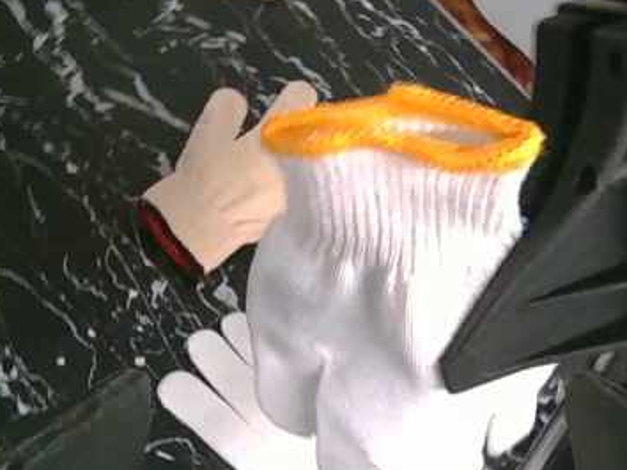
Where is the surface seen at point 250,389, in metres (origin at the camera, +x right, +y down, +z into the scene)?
(-0.043, 0.107, 0.478)

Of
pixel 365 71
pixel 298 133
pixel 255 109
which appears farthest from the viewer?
pixel 365 71

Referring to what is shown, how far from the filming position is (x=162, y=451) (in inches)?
17.42

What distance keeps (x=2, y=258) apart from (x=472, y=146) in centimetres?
38.0

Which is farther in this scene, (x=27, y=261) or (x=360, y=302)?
(x=27, y=261)

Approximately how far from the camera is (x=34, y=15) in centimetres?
57.5

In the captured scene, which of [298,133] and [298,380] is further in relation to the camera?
[298,380]

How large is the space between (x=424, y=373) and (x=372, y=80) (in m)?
0.492

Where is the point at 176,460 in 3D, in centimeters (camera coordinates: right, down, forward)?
(-8.8, 14.5, 44.2)

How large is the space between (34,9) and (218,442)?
37.1cm

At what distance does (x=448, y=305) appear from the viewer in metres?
0.217

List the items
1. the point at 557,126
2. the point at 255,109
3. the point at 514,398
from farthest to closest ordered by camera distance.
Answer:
the point at 255,109 → the point at 514,398 → the point at 557,126

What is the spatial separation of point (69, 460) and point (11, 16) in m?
0.535

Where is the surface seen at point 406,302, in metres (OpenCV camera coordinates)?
(0.029, 0.021, 0.214)

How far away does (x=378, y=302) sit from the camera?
22.0 cm

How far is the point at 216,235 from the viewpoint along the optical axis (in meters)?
0.520

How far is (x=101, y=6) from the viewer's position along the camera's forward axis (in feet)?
1.977

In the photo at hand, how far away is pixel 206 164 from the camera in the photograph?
544 millimetres

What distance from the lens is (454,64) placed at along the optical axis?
28.84 inches

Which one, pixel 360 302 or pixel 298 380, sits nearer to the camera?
pixel 360 302

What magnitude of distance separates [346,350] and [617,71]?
0.399 feet

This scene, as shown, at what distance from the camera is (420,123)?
18.7 centimetres

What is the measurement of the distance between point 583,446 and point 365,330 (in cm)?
10.4
